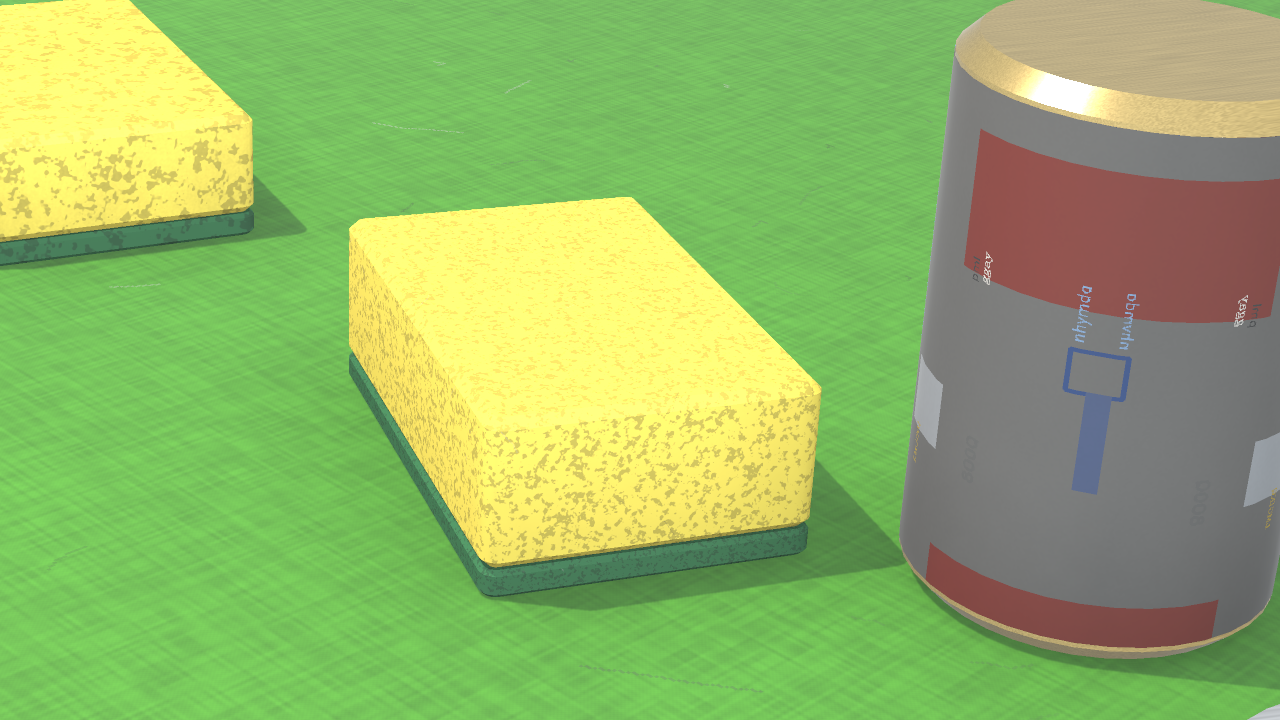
Input: quick q: the sponge @ <578, 394> farther from cam than pixel <197, 388>? (Y/N)
Output: N
Input: Which is closer to the camera if you compare pixel <984, 3> and the can @ <1103, 329>?
Output: the can @ <1103, 329>
Input: am i right that pixel <516, 505> is further from camera than pixel <784, 303>
(Y/N)
Output: N
Input: Say the depth of pixel <1240, 134>. No need to be exact.
Output: 39 cm
Input: Give the 3D distance separating pixel <516, 505> and pixel <930, 389>. No need to be exact.
Output: 8 cm
Input: At what distance from the camera does pixel <930, 389> appear? No need to be exact.
Output: 44 cm
